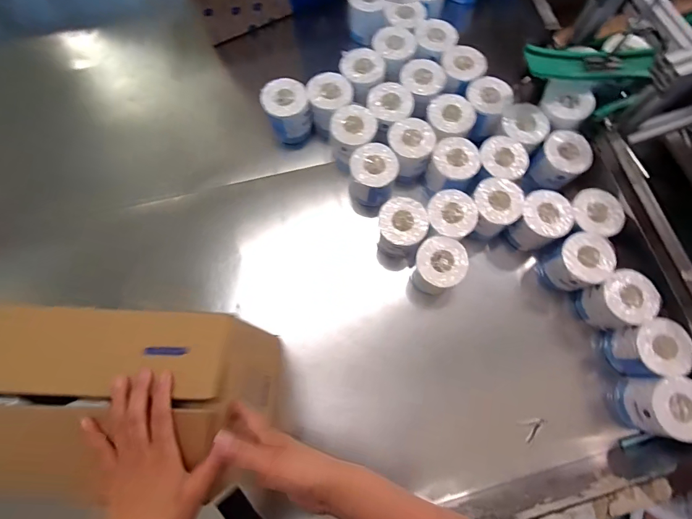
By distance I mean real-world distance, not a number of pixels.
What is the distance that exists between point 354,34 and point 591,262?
2.587ft

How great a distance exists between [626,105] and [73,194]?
136.7 cm

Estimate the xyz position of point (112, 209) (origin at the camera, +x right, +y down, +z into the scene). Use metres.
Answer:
(-0.693, -0.153, 1.175)

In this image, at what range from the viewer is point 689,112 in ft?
3.243

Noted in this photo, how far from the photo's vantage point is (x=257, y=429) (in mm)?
444

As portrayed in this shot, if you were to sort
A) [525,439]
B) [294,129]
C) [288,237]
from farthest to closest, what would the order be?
1. [288,237]
2. [294,129]
3. [525,439]

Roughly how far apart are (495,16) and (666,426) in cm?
105.0

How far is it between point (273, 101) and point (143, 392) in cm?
63.5

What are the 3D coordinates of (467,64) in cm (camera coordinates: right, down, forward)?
(27.7, -44.3, 84.6)

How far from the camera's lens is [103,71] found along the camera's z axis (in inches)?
42.84

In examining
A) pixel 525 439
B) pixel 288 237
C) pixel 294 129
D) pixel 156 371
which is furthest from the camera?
pixel 288 237

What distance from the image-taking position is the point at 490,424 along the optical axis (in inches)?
29.98

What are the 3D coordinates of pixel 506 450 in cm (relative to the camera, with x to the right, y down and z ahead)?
(30.9, 36.4, 75.0)

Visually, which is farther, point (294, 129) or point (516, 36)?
point (516, 36)

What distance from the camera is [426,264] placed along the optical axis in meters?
0.725

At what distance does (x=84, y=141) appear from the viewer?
3.608 feet

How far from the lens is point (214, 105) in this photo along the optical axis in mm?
1038

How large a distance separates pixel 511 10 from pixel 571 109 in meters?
0.425

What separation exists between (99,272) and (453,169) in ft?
3.461

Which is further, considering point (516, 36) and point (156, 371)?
point (516, 36)

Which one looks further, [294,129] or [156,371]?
[294,129]

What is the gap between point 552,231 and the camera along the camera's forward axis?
2.442 feet

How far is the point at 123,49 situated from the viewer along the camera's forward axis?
102.5cm
